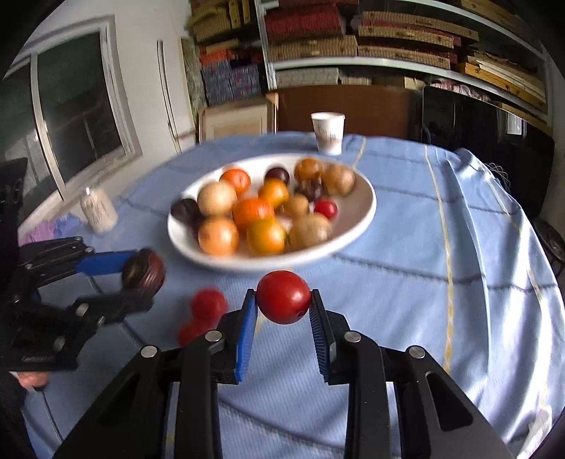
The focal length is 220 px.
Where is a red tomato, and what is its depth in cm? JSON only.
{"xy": [283, 293], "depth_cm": 10.9}
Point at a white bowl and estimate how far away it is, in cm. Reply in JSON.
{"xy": [356, 209], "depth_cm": 24.1}
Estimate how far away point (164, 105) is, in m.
1.125
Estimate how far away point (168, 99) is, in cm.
113.3
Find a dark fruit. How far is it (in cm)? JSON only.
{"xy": [277, 172], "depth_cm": 29.2}
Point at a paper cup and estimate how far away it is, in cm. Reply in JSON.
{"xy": [328, 125], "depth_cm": 39.5}
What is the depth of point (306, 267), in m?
0.207
